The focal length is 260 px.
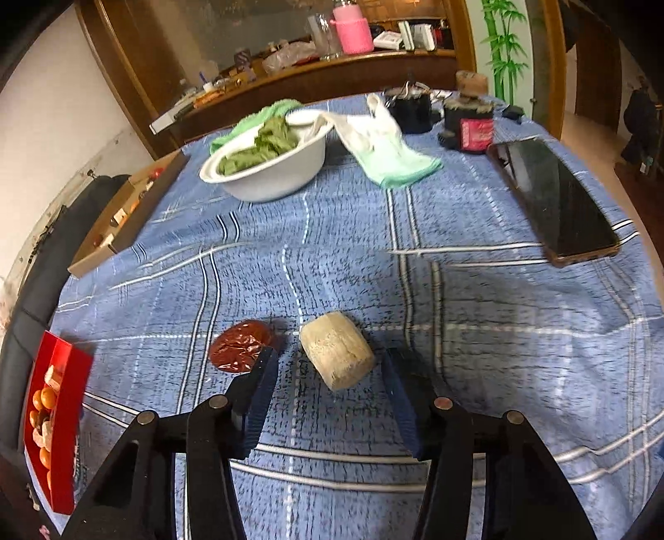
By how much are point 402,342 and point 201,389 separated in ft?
0.42

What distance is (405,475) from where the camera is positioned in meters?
0.09

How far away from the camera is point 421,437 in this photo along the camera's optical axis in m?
0.06

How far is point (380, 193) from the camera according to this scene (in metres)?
0.19

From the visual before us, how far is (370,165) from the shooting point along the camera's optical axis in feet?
0.68

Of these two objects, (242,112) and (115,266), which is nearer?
(115,266)

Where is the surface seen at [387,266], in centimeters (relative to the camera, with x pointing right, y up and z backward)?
(2.8, 0.9, -11.9)

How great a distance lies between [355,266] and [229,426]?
0.306 ft

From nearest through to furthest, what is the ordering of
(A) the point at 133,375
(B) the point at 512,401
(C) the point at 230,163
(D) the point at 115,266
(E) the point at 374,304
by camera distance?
(B) the point at 512,401, (E) the point at 374,304, (A) the point at 133,375, (C) the point at 230,163, (D) the point at 115,266

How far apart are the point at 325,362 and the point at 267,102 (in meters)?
0.75

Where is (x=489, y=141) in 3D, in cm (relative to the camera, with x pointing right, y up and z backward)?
(16.9, 15.1, -19.4)

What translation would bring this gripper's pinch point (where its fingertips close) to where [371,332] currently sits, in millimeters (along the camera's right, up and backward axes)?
(22, 12, -3)

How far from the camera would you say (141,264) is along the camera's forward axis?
0.25 m

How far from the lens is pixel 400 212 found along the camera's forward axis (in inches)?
7.21

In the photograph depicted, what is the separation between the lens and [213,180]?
19.5cm

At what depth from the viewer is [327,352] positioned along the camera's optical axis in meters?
0.11

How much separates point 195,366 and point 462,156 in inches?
11.83

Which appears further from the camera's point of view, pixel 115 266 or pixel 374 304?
pixel 115 266

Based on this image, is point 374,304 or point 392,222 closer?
point 374,304

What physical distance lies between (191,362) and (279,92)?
703 millimetres

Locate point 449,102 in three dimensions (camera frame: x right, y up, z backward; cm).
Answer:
(12.5, 18.9, -18.9)

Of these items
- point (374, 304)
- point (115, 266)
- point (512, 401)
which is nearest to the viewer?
point (512, 401)

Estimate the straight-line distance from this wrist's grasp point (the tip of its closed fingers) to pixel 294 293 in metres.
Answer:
0.05

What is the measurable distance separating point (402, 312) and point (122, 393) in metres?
0.24

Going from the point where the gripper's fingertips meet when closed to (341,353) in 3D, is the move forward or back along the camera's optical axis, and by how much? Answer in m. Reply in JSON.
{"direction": "back", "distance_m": 0.019}

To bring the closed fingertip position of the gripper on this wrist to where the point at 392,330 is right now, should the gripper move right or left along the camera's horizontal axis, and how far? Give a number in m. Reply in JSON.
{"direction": "right", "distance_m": 0.030}

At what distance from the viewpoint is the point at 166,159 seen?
0.43 metres
